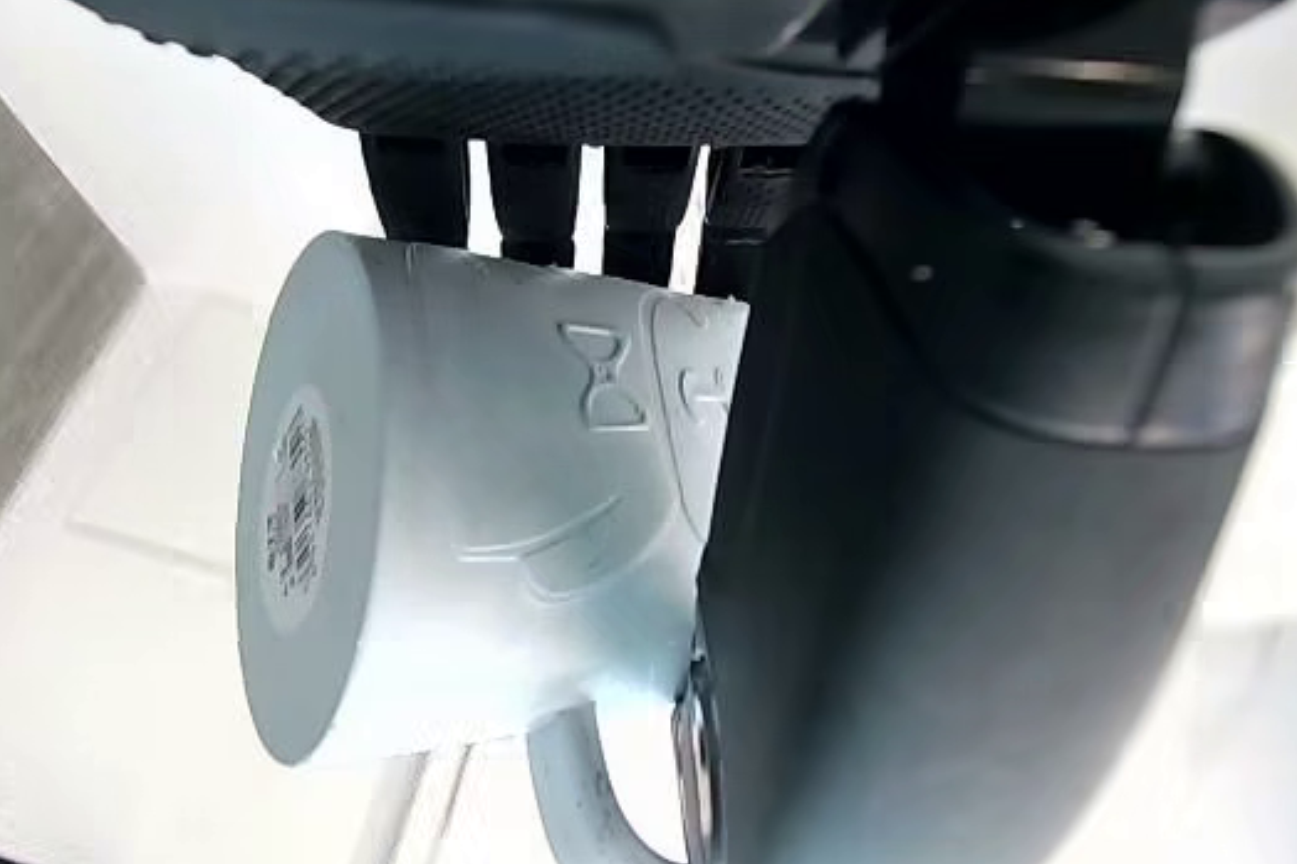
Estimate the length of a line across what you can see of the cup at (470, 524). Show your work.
True size ~ 6.4 cm
Endpoints: (432, 746), (515, 266)
Size in pixels = sqrt((515 - 432)**2 + (746 - 266)**2) = 487 px
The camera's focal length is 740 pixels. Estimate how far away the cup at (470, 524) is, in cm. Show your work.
Distance = focal length * true size / size in pixels = 740 * 6.4 / 487 = 9.7 cm
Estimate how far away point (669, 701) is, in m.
0.10
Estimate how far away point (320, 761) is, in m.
0.09
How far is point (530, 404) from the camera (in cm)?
9.4
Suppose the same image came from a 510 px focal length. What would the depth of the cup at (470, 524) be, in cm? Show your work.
Distance = focal length * true size / size in pixels = 510 * 6.4 / 487 = 6.7 cm
